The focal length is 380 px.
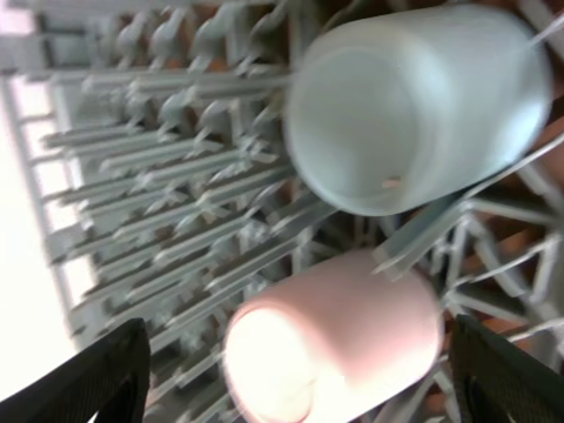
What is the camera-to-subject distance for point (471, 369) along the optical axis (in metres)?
0.091

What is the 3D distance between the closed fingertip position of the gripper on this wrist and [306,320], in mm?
49

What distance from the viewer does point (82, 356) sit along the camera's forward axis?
8.0cm

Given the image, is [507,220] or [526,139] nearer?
[526,139]

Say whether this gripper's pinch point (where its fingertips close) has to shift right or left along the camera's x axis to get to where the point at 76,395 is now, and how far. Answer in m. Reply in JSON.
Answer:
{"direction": "left", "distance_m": 0.044}

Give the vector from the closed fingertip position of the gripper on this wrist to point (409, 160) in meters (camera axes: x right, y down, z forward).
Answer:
(0.034, -0.050, 0.019)

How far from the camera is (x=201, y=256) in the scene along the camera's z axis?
1.139ft

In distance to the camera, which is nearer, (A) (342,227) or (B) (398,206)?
(B) (398,206)

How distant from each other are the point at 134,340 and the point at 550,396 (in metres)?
0.089

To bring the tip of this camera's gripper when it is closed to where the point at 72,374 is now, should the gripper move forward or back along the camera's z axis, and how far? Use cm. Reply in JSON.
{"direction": "back", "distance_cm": 2.0}

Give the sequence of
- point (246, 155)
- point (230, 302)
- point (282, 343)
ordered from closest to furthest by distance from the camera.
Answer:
point (282, 343)
point (246, 155)
point (230, 302)

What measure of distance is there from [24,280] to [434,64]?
0.581m

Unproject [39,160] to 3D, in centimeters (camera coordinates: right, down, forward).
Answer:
(-22.3, -4.7, 36.2)

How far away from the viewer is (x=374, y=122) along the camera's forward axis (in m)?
0.119

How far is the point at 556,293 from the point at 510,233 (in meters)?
0.032

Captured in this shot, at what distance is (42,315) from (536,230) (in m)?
0.611

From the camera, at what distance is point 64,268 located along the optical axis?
42.1 cm

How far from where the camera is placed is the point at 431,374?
21.5 cm

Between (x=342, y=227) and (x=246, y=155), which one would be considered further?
(x=246, y=155)

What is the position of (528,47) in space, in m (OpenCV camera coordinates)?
(0.092, -0.061, 0.136)

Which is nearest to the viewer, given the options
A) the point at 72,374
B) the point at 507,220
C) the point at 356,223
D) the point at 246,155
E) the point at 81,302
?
the point at 72,374

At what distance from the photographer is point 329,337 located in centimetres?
14.1

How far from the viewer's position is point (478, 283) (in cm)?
19.1

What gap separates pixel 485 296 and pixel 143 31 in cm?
29.9

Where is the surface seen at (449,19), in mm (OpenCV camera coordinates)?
(55, -63, 122)

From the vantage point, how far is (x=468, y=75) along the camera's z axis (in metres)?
0.113

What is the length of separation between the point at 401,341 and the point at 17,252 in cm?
51.9
